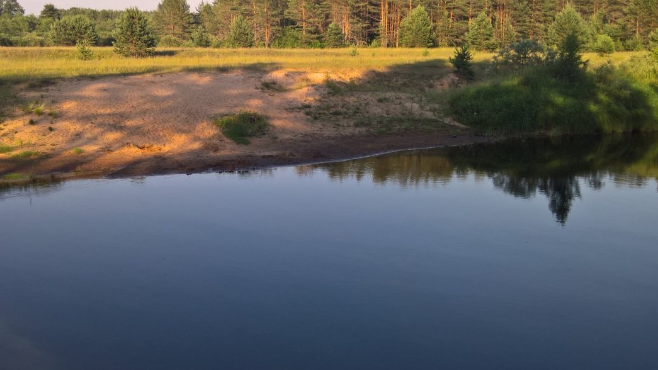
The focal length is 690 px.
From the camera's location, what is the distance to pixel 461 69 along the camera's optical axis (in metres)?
31.7

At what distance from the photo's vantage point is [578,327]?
839cm

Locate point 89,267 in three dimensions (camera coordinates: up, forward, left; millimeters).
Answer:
(-1213, 9937, 3535)

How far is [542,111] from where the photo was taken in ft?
81.8

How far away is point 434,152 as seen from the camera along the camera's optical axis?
20.6 m

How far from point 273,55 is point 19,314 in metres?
36.1

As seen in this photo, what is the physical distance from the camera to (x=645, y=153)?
21.9 metres

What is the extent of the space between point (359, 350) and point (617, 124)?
21.6 meters

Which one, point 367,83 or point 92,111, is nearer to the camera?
point 92,111

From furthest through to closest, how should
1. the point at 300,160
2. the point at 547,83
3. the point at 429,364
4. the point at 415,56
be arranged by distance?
the point at 415,56, the point at 547,83, the point at 300,160, the point at 429,364

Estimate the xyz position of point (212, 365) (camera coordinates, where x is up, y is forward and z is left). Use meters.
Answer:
(-1.86, 7.08, 1.20)

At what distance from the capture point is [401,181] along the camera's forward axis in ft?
53.7

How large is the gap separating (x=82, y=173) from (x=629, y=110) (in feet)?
67.0

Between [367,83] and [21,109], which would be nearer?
[21,109]

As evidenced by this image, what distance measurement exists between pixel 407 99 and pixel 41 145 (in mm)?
13431

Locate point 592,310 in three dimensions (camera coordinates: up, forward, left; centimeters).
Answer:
(-157, 894, -330)

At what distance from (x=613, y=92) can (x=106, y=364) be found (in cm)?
2458

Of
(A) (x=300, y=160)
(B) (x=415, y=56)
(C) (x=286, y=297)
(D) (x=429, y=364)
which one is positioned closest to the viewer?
(D) (x=429, y=364)

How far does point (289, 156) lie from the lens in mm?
18549

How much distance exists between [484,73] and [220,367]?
2581 centimetres

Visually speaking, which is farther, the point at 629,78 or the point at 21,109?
the point at 629,78

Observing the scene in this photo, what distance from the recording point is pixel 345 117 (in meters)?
23.2

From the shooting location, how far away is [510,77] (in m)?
27.1
